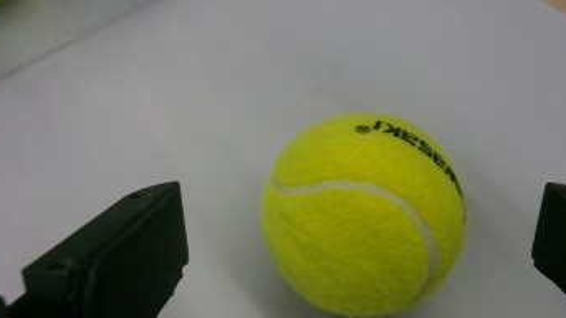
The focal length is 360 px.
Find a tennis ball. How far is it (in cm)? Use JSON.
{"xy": [364, 212], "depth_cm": 9.0}
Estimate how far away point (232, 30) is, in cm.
19.7
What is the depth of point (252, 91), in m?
0.180
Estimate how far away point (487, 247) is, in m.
0.149
